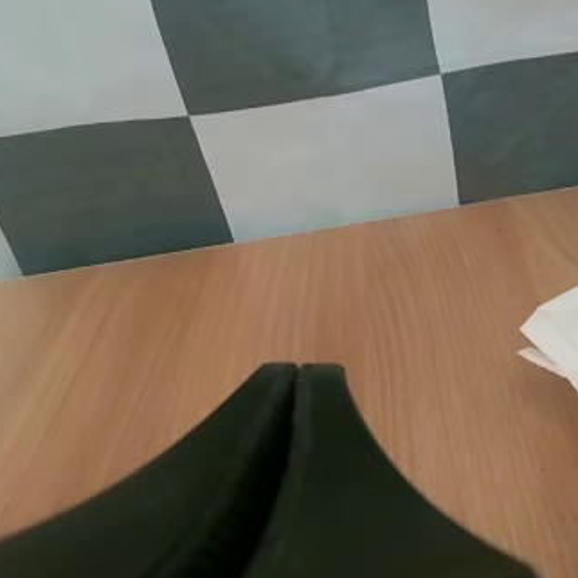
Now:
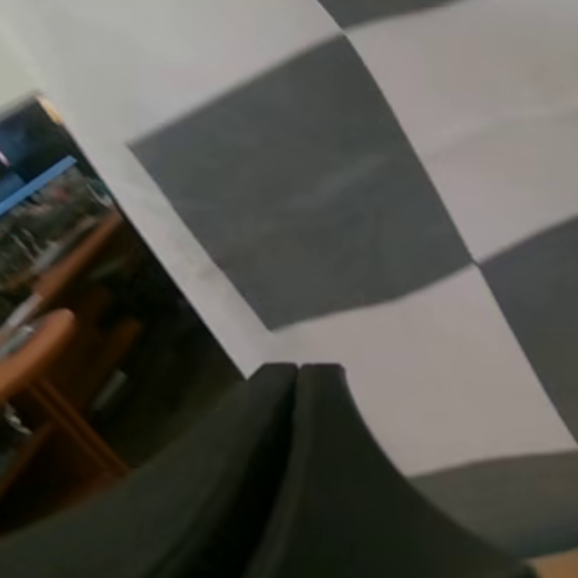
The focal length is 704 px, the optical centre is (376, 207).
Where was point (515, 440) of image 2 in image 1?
[121, 94]
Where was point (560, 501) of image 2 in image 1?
[161, 188]
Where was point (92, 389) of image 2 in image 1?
out of view
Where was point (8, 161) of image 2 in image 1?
out of view
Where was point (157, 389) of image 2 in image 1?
out of view
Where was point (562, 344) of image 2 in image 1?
out of view
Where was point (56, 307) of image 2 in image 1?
out of view
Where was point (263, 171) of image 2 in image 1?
out of view
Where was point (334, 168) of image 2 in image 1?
out of view
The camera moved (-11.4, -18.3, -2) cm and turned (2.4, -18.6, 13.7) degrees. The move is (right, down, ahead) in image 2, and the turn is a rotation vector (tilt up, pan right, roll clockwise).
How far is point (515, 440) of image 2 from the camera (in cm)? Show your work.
Match in image 1: (121, 94)
Lens distortion: small
Without the rotation = (121, 94) rotated by (-2.4, 18.6, -13.7) degrees = (344, 163)
Parallax in y = 163 - 440 = -277 px
Pixels from centre = 163 - 207 = -44 px
Depth = (focal length * move down - pixels from centre * move ahead) / parallax = (704 * (-18.3) - (-44) * (-2)) / (-277) = (-12883.2 - 88) / (-277) = -12971.2 / (-277) = 46.8 cm
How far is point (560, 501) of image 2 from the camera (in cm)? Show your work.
Match in image 1: (161, 188)
Lens distortion: small
Without the rotation = (161, 188) rotated by (-2.4, 18.6, -13.7) degrees = (399, 240)
Parallax in y = 240 - 501 = -261 px
Pixels from centre = 240 - 207 = 33 px
Depth = (focal length * move down - pixels from centre * move ahead) / parallax = (704 * (-18.3) - 33 * (-2)) / (-261) = (-12883.2 - (-66)) / (-261) = -12817.2 / (-261) = 49.1 cm
